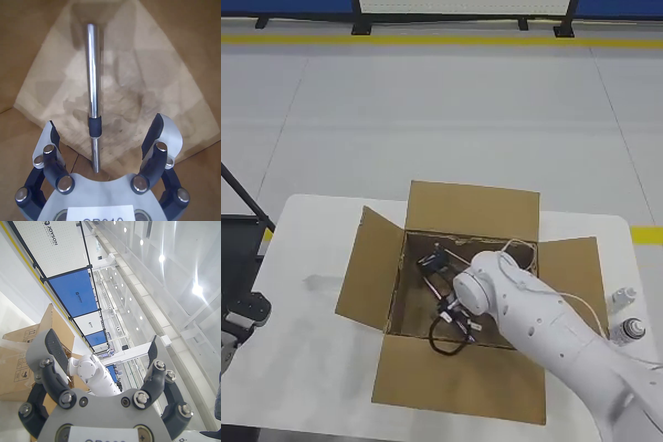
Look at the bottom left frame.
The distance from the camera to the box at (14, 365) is 282 mm.
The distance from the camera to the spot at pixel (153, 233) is 3947 mm.
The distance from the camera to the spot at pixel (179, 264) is 3553 mm.
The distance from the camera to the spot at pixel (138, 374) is 6319 mm.
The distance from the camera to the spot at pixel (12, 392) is 240 mm.
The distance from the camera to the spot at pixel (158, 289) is 4922 mm.
